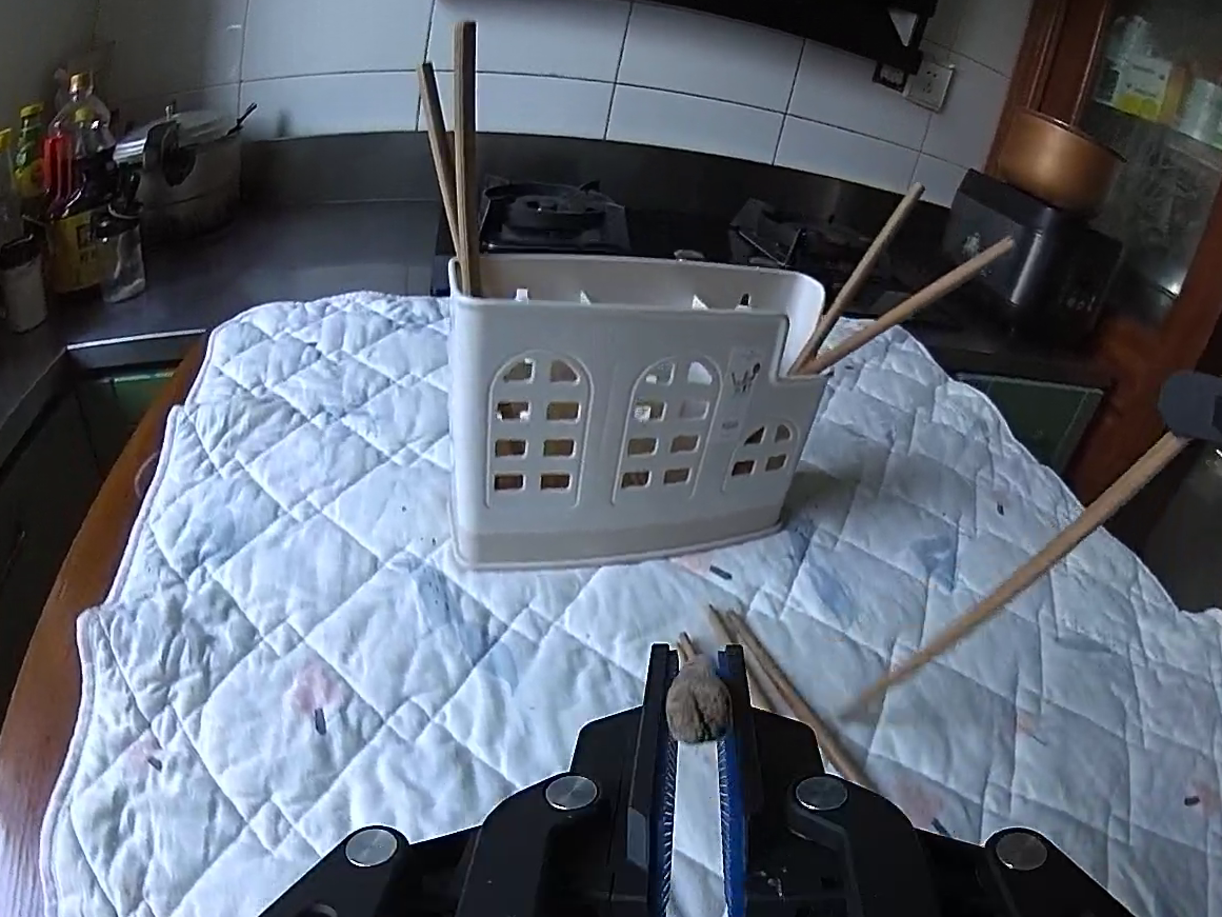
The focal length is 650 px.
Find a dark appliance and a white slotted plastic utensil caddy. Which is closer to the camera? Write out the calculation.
Dark appliance: at (1052, 283), depth: about 91.5 cm
White slotted plastic utensil caddy: at (630, 416), depth: about 29.0 cm
Depths: 29.0 < 91.5
Answer: white slotted plastic utensil caddy
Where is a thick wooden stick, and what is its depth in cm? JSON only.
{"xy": [877, 250], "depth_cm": 33.7}
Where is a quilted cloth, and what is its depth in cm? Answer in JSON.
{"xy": [298, 668], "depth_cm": 24.4}
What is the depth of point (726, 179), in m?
1.09
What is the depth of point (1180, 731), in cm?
31.1
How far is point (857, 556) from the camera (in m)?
0.39
